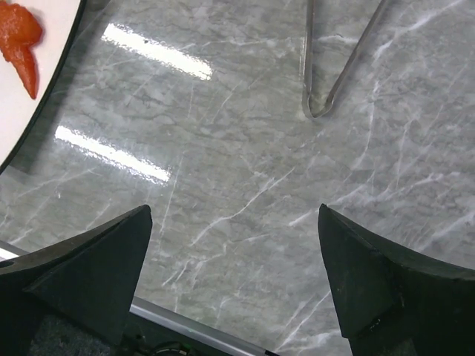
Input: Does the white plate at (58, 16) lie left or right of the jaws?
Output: left
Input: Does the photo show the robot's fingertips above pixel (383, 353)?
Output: yes
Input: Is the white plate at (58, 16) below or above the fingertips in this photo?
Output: above
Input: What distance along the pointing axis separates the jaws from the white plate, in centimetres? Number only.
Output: 19.4
